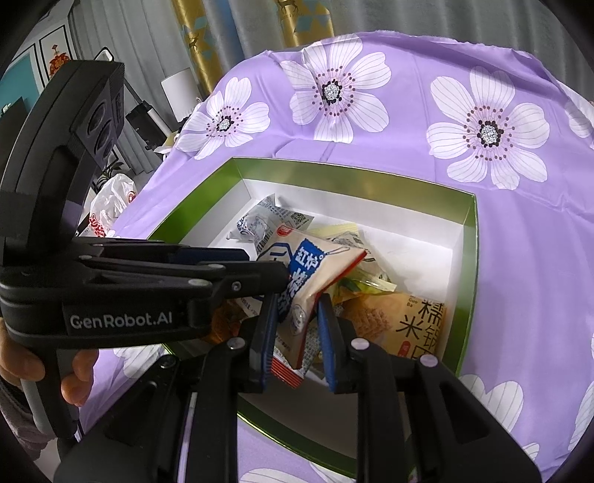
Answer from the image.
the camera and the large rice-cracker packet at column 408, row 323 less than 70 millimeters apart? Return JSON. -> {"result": false}
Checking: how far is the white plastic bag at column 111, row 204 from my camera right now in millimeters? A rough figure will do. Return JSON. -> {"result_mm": 593}
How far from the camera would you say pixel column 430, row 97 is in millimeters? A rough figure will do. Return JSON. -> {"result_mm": 276}
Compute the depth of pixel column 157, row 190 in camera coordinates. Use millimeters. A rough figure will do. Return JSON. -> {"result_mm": 415}
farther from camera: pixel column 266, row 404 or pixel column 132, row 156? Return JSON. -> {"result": "pixel column 132, row 156"}
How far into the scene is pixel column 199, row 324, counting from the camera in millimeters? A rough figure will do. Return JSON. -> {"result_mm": 61}
